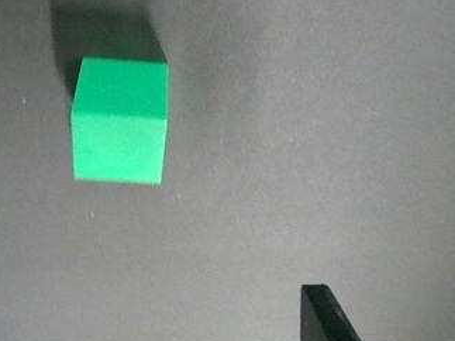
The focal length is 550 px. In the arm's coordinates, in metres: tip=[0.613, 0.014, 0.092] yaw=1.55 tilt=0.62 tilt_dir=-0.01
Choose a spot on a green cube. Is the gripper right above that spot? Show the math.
Green cube: at (119, 117)
Spot straight below the gripper: (148, 171)
Offset right in the picture: about -0.010 m
Offset up in the picture: about 0.026 m
Picture right, in the arm's axes = (cos(yaw), sin(yaw)) = (cos(1.55), sin(1.55)) = (0.021, 1.000)
Picture up, in the arm's axes = (-sin(yaw), cos(yaw)) = (-1.000, 0.021)
Move = offset right * picture right + offset up * picture up = -0.010 * (0.021, 1.000) + 0.026 * (-1.000, 0.021) = (-0.026, -0.009) m
Target = tip + move = (0.613, 0.014) + (-0.026, -0.009) = (0.587, 0.005) m
Distance to move = sqrt((-0.026)^2 + (-0.009)^2) = 0.028 m
Lined up (within 0.02 m)? 0.028 >= 0.02, so no
